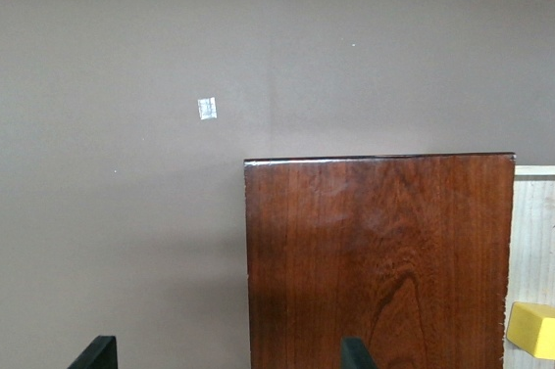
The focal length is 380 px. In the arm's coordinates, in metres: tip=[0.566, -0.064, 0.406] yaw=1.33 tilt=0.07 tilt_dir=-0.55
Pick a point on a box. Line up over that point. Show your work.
Box: pixel (378, 281)
Where the gripper would land: (247, 240)
Error right in the image ~ 0.126 m
Error up in the image ~ -0.043 m
Image right, in the arm's axes = (cos(yaw), sin(yaw)) = (cos(1.33), sin(1.33)) = (0.238, 0.971)
Image up, in the arm's axes = (-sin(yaw), cos(yaw)) = (-0.971, 0.238)
Move = error right * image right + error up * image up = 0.126 * (0.238, 0.971) + (-0.043) * (-0.971, 0.238) = (0.072, 0.112) m
Goal = tip + move = (0.566, -0.064) + (0.072, 0.112) = (0.638, 0.048) m
Distance to move = sqrt(0.072**2 + 0.112**2) = 0.133 m
Lined up to begin with (within 0.02 m)? 0.133 >= 0.02, so no
